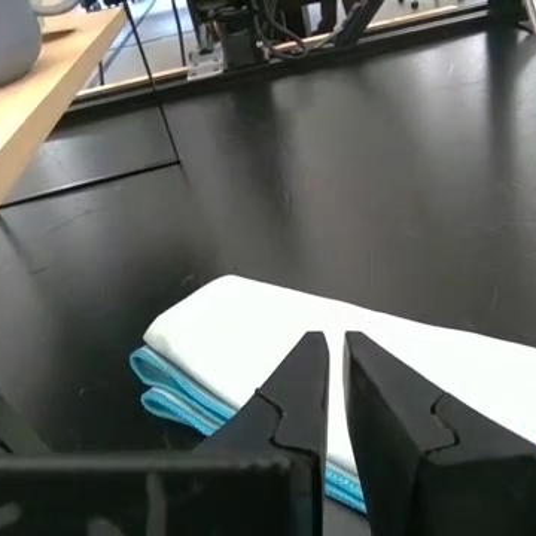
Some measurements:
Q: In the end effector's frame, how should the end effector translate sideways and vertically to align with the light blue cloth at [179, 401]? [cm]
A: You'd move 6.4 centimeters to the left and 8.2 centimeters down.
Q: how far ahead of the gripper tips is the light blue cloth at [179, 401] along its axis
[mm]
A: Close to 100 millimeters.
